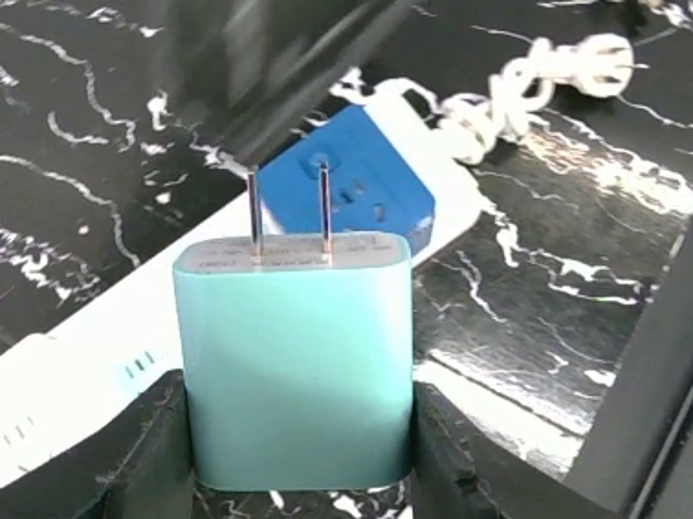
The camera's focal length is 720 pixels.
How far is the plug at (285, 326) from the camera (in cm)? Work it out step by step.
True size ≈ 4.0 cm
Endpoints: (179, 328), (412, 324)
Size in the image = √((412 - 179)² + (328 - 324)²) = 233 px
Distance from the camera = focal length × true size / size in the image = 720 × 4.0 / 233 = 12.4 cm
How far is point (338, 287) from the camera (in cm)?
11.9
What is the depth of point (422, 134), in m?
0.363
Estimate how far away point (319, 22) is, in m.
0.073
